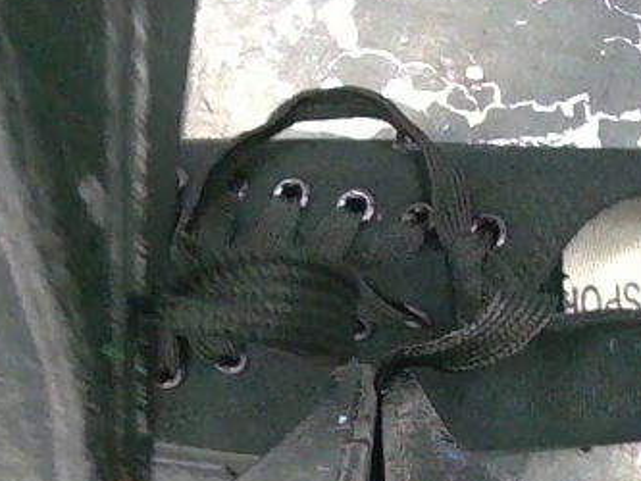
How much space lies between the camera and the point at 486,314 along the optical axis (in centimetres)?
16.3

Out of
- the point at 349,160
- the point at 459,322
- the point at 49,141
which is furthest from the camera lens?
the point at 349,160

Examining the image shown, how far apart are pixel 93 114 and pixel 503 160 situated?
122 millimetres

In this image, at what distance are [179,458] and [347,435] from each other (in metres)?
0.116

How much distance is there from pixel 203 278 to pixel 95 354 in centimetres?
11.9

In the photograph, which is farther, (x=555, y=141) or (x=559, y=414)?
(x=555, y=141)

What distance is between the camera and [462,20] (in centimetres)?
25.0

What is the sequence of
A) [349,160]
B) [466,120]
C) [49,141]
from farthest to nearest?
[466,120] → [349,160] → [49,141]

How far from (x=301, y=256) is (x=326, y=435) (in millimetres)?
83

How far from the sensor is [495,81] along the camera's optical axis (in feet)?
0.799

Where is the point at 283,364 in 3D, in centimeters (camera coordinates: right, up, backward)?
(-0.8, -3.0, -20.0)

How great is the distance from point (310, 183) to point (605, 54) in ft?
0.337

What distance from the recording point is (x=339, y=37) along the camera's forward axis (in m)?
0.257

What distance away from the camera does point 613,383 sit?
0.576ft

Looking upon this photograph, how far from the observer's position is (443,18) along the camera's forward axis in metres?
0.251

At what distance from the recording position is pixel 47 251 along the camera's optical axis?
2.69 inches

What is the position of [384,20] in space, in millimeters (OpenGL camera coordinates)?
(20, 66, -255)

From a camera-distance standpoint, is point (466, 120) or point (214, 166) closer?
point (214, 166)

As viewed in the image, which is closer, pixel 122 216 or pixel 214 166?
pixel 122 216

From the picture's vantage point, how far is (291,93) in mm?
256

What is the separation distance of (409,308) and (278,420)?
1.96 inches

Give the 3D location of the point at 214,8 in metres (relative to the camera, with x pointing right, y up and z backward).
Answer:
(-0.032, 0.072, -0.268)

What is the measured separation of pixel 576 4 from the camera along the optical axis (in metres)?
0.243
